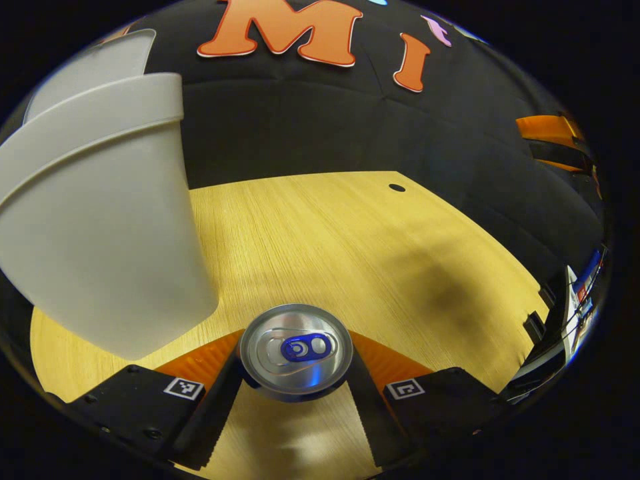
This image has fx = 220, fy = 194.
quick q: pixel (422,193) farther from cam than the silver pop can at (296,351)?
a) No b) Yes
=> b) Yes
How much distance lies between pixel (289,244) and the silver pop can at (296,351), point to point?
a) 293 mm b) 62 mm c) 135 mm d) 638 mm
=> a) 293 mm
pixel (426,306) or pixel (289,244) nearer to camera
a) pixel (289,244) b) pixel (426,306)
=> b) pixel (426,306)
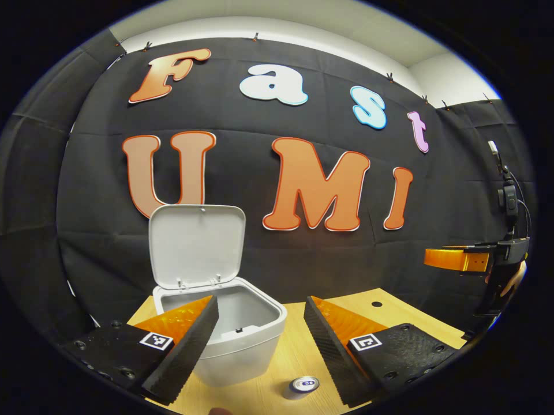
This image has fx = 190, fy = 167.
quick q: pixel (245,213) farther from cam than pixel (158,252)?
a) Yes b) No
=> a) Yes
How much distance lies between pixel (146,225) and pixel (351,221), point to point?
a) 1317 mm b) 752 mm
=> b) 752 mm
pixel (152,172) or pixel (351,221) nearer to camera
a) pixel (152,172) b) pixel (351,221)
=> a) pixel (152,172)
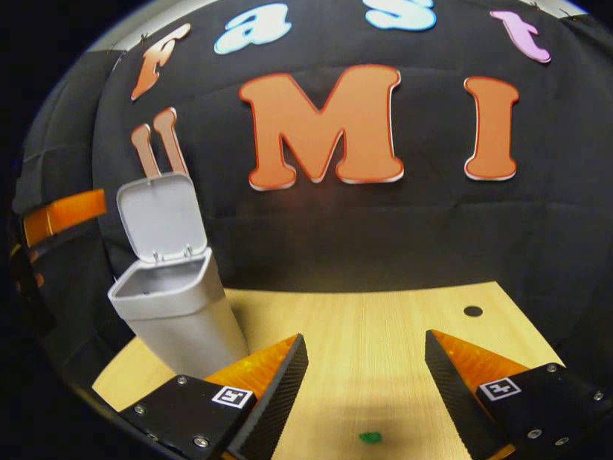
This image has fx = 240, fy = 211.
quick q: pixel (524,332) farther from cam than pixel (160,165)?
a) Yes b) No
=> b) No
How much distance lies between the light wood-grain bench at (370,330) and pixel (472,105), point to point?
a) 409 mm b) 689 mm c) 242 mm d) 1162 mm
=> b) 689 mm
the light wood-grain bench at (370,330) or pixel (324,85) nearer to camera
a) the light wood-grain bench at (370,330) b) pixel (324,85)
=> b) pixel (324,85)
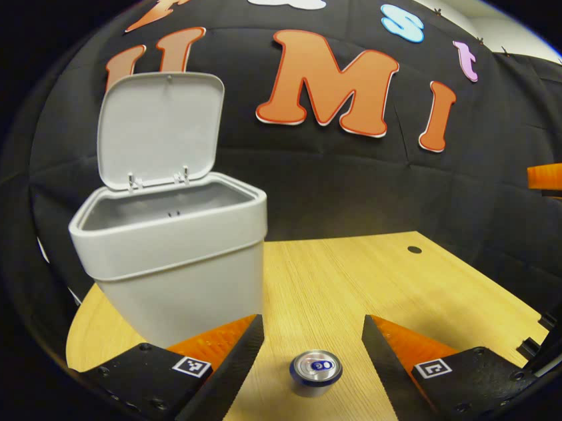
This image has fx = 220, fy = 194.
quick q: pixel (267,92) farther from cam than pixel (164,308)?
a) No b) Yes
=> b) Yes
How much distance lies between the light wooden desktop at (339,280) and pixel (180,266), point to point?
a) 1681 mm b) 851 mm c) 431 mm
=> c) 431 mm
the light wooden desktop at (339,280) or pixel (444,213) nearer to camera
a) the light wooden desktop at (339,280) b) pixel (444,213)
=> a) the light wooden desktop at (339,280)
